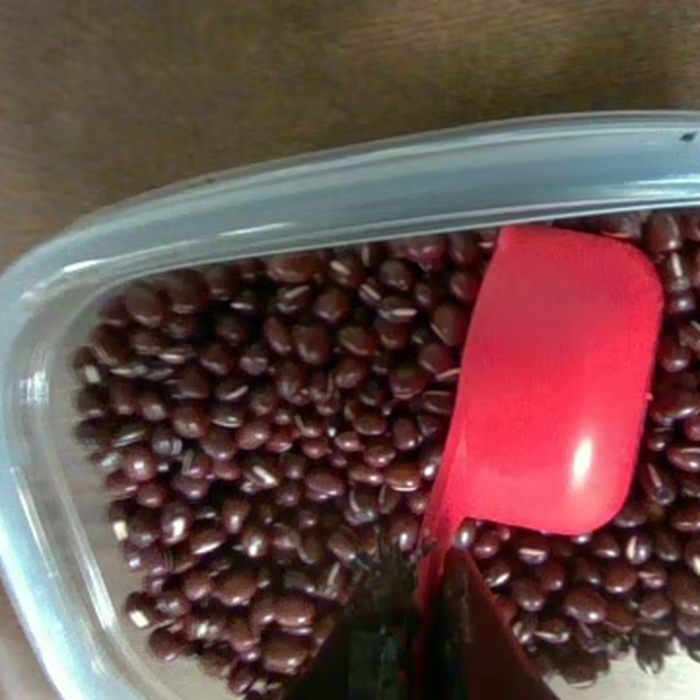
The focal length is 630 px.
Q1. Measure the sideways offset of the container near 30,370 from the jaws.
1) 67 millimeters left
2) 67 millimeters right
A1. 1) 67 millimeters left

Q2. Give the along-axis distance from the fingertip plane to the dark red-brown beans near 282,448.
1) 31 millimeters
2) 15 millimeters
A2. 1) 31 millimeters

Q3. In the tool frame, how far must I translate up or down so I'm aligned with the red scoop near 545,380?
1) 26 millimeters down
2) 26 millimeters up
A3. 2) 26 millimeters up

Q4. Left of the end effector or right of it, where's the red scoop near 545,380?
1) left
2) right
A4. 2) right

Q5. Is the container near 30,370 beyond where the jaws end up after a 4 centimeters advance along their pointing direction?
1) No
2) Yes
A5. 1) No

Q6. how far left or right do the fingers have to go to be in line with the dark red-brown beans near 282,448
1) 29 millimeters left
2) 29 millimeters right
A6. 1) 29 millimeters left

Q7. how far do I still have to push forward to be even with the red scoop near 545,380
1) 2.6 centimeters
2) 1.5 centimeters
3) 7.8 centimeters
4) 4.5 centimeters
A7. 2) 1.5 centimeters

